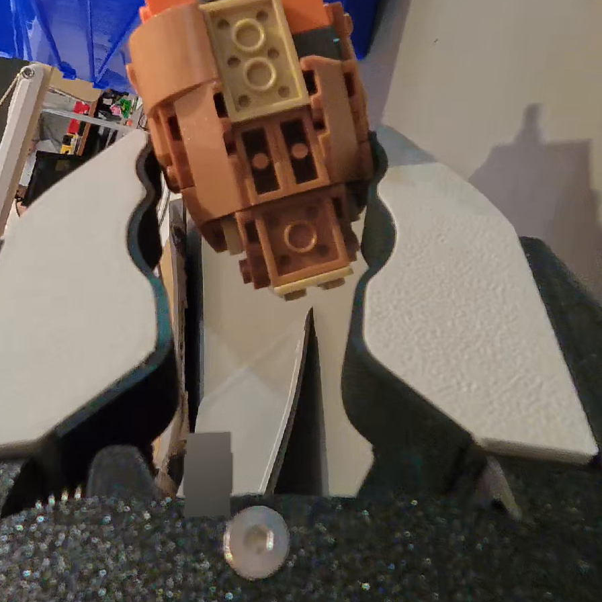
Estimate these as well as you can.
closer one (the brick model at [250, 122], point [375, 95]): brick model at [250, 122]
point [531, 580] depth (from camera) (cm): 5.6
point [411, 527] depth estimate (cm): 5.8
